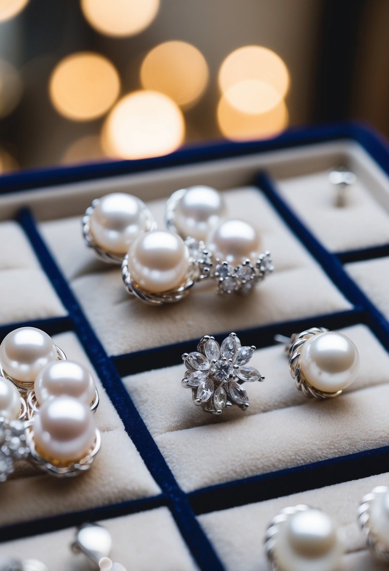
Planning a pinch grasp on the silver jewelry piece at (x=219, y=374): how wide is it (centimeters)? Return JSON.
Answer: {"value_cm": 1.3}
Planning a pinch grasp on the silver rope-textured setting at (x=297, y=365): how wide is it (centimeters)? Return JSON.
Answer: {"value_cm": 1.1}
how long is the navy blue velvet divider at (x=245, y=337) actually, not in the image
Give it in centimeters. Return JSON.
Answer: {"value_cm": 4.4}
